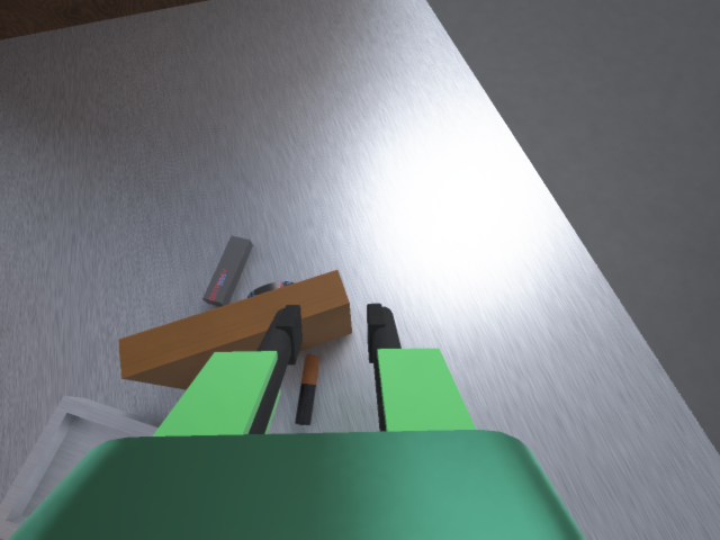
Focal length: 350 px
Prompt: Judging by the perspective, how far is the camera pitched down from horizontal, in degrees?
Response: 67

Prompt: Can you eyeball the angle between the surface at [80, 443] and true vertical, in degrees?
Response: 90

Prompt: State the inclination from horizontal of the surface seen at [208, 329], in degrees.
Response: 0

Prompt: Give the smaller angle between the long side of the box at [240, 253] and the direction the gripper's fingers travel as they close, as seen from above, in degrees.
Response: 74

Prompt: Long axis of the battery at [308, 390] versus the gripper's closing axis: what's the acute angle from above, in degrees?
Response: 83

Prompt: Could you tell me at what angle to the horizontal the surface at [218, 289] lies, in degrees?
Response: 0

